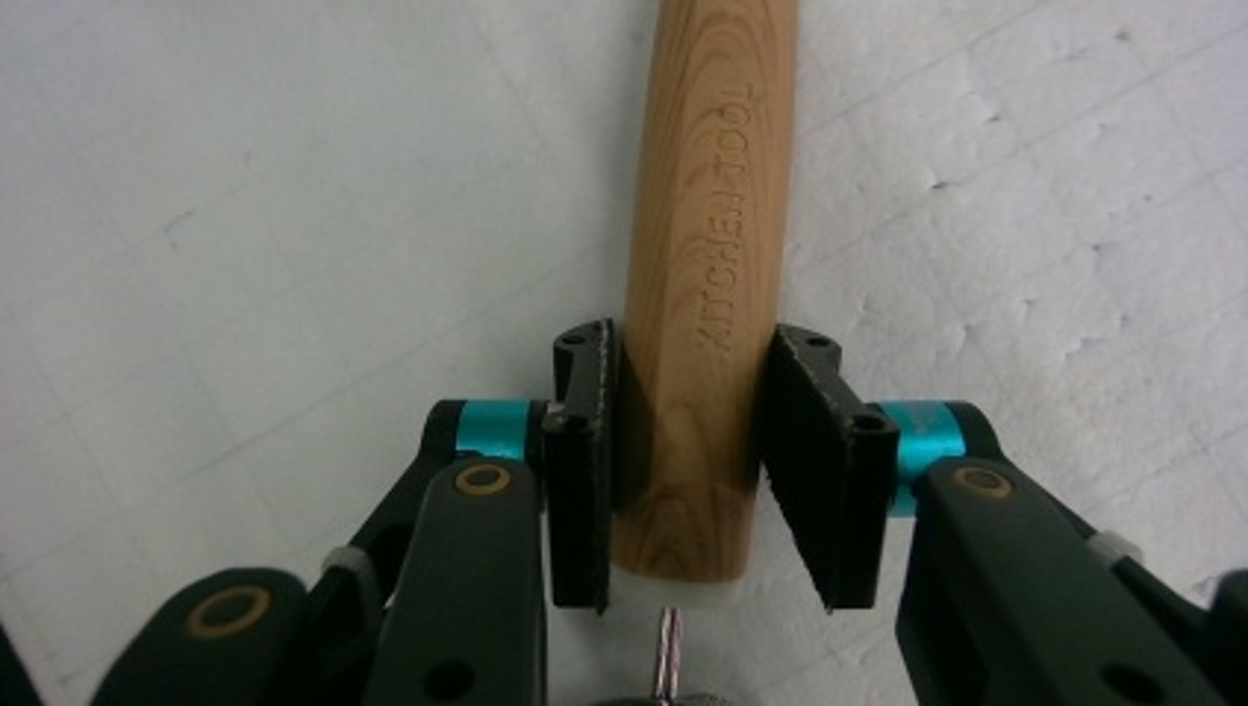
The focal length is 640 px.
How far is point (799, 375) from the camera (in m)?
0.078
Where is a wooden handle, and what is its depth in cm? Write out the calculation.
Pixel: (713, 183)
Edges: (631, 280), (775, 294)
Apparent span = sqrt((775 - 631)^2 + (294 - 280)^2) = 145 px
True span: about 2.0 cm
Distance from the camera = focal length * true span / apparent span = 640 * 2.0 / 145 = 8.8 cm
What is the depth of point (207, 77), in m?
0.112
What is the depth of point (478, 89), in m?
0.110
